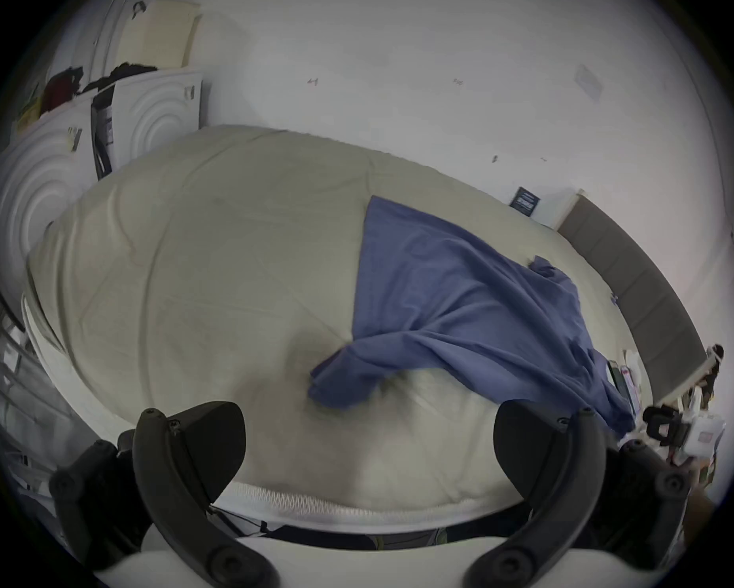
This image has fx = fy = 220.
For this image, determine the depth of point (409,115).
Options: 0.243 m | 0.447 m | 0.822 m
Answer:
0.822 m
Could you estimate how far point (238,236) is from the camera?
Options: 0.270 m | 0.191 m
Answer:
0.270 m
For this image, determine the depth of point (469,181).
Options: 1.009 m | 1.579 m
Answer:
1.009 m
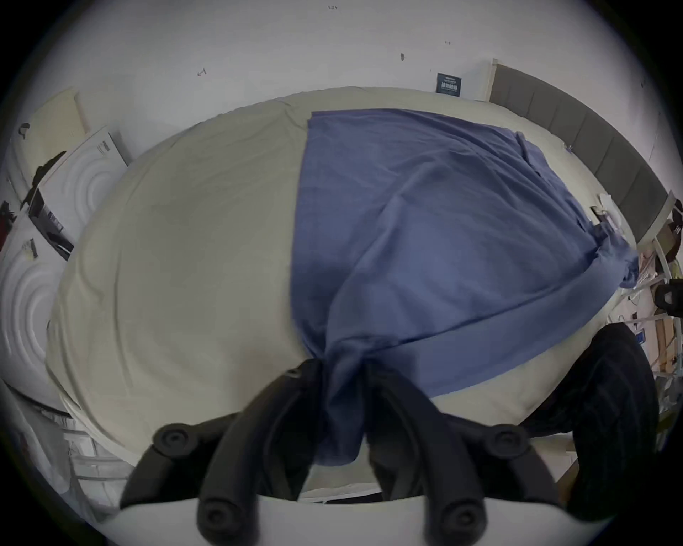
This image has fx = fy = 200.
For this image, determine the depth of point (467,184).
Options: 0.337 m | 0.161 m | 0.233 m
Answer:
0.233 m
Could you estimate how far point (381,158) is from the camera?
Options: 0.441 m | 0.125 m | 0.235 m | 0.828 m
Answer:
0.235 m
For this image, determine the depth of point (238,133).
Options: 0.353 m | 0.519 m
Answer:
0.353 m
